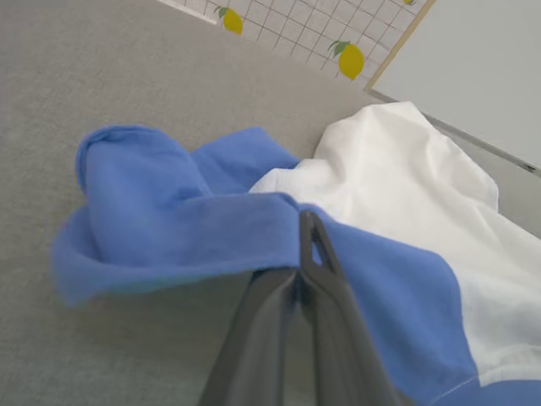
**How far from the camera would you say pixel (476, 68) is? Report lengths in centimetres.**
109.6

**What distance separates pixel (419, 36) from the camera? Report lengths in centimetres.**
102.2

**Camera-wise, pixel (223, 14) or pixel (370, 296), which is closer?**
pixel (370, 296)

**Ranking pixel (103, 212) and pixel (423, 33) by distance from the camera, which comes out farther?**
pixel (423, 33)

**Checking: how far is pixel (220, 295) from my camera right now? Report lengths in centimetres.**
20.5

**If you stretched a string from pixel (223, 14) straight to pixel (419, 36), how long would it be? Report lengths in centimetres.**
61.8

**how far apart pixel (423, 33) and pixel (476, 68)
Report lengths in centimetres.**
24.9

